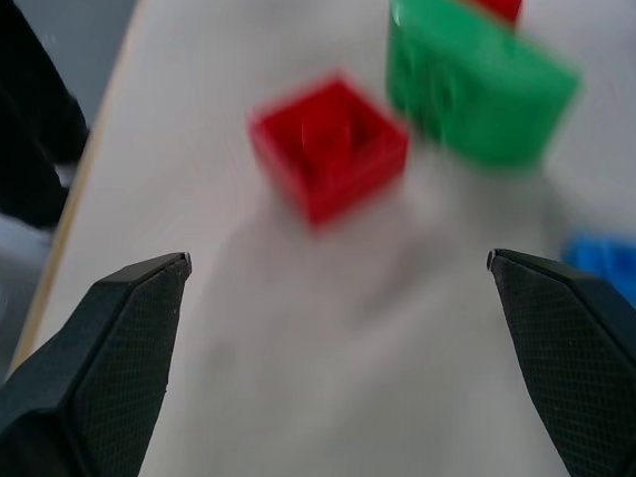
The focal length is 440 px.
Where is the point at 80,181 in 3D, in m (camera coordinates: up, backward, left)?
(0.020, -0.152, 0.082)

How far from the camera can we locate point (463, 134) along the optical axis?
0.449 feet

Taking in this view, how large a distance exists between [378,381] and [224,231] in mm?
64

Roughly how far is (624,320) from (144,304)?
0.08m

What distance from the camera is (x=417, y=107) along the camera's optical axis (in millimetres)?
146

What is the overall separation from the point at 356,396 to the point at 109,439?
2.33 inches

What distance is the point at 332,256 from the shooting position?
0.13 meters

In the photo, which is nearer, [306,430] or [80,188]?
[306,430]

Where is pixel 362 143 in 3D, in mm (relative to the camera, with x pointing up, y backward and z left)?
(30, -137, -14)

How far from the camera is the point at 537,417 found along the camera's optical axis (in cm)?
9.3

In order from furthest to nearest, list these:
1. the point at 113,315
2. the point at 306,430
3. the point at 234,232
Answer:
the point at 234,232 → the point at 306,430 → the point at 113,315

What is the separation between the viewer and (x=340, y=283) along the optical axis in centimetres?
12.5

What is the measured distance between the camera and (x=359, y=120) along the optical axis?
136mm

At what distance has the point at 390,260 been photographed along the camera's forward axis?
0.418 ft

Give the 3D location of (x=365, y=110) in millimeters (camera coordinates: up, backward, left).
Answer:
(39, -132, -14)

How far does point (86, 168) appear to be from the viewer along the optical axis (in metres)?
0.15

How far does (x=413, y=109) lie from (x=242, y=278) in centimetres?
8.0

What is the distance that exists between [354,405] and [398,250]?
4.6 cm

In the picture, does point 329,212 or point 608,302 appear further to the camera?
point 329,212

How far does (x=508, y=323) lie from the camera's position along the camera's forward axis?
0.334ft

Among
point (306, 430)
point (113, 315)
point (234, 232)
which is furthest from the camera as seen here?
point (234, 232)

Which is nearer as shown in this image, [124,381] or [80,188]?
[124,381]

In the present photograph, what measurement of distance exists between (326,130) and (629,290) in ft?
0.29
